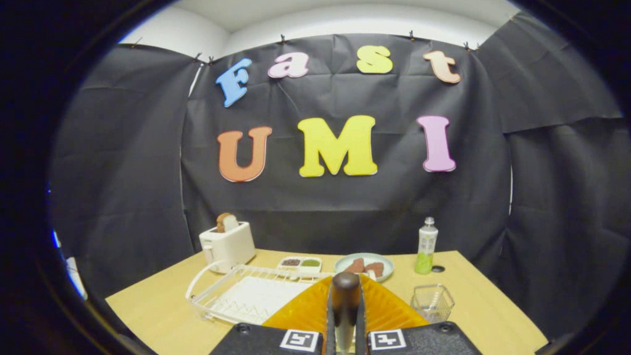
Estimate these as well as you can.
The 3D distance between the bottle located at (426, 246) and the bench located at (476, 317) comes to 30 centimeters.
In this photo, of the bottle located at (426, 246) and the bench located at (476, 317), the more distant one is the bottle.
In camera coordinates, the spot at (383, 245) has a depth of 78 centimeters.
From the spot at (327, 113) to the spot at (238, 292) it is 86 centimeters.
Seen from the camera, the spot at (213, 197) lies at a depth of 92 centimeters.
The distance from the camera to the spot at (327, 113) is 86 centimeters.
